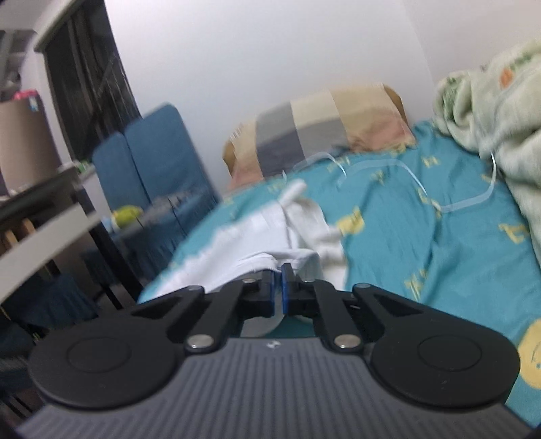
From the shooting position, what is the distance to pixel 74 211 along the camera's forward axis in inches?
23.67

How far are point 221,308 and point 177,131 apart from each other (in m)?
1.346

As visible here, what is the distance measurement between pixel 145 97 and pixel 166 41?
0.351 metres

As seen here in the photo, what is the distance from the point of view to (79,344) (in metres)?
0.042

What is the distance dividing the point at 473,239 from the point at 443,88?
557mm

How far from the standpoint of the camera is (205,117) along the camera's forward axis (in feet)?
3.977

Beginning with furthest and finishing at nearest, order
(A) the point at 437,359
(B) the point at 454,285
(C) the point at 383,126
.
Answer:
1. (C) the point at 383,126
2. (B) the point at 454,285
3. (A) the point at 437,359

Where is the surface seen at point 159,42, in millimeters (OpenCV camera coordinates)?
(-647, -935, 1067)

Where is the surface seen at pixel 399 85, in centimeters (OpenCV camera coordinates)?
(59.9, -59.1, 99.5)

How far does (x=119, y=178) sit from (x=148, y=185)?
209mm

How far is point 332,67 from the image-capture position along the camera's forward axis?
1020mm

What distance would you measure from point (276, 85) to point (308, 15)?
0.409m

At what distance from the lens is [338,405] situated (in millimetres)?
35

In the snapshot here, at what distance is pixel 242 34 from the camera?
3.331 ft

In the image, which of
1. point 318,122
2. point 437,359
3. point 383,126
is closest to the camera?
point 437,359

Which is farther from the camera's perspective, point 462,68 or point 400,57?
point 400,57

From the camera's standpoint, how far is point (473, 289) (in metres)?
0.200

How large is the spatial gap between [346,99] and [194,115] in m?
0.781

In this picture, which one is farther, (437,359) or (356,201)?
(356,201)

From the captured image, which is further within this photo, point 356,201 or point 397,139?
point 397,139

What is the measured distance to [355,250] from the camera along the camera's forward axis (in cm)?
34.5

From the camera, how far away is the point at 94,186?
150.4 cm

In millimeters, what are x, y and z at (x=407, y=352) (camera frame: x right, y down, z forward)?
(32, 34, 47)
